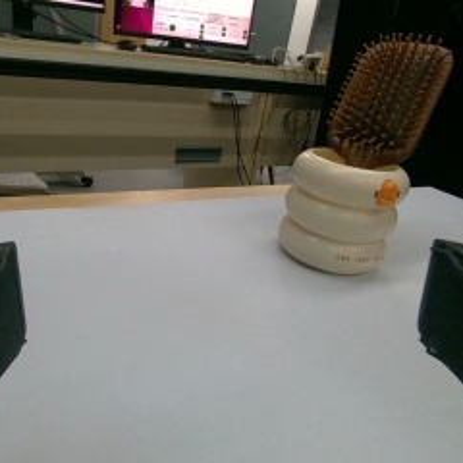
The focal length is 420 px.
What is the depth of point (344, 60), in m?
1.413
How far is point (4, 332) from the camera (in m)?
0.082
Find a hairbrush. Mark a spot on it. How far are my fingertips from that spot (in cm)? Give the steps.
Where the fingertips would meet: at (211, 259), depth ≈ 11.4 cm
Hairbrush: at (402, 68), depth ≈ 37.5 cm
Ahead = object depth - fingertip depth = 37.5 - 11.4 = 26.1 cm
Right of the fingertips ≈ 19.4 cm
Down from the fingertips ≈ -15.5 cm
Straight-line distance = sqrt(ahead^2 + right^2 + down^2) = sqrt(26.1^2 + 19.4^2 + (-15.5)^2) = 36.0 cm
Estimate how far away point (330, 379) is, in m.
0.258
